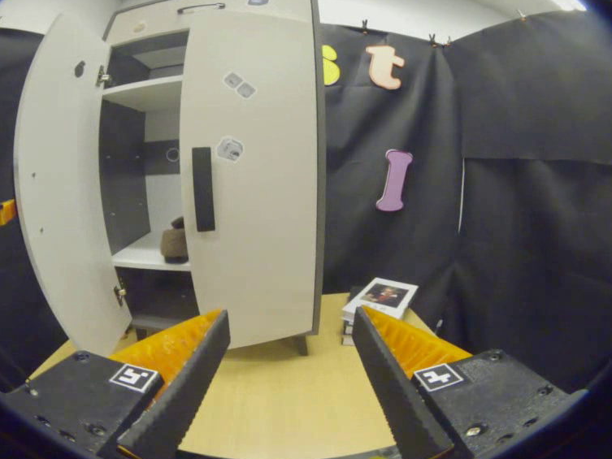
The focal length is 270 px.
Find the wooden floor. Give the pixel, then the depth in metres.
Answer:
(285, 400), 0.470 metres

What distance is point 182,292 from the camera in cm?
72.3

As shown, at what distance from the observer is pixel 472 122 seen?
91.5 centimetres

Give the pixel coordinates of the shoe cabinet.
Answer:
(220, 2)

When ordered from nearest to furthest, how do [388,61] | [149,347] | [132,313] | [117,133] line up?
[149,347] → [117,133] → [132,313] → [388,61]

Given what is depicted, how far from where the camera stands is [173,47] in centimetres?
43.3

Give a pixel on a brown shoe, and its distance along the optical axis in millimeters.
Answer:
(174, 241), 518 millimeters

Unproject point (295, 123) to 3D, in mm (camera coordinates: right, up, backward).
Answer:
(-17, 222, -441)

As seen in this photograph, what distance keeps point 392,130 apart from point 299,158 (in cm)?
74.8

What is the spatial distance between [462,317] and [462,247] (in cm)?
44.1

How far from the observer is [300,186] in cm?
48.3

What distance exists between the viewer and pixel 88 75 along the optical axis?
11.21 inches

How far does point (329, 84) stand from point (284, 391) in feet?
3.971

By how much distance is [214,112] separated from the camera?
0.387 m

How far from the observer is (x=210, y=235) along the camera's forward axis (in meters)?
0.452

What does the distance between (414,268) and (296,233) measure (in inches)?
36.33

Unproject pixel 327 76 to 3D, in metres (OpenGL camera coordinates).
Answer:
(0.103, 0.721, -0.909)

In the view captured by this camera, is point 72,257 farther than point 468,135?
No

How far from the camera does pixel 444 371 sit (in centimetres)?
7.3

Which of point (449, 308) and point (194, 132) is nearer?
point (194, 132)
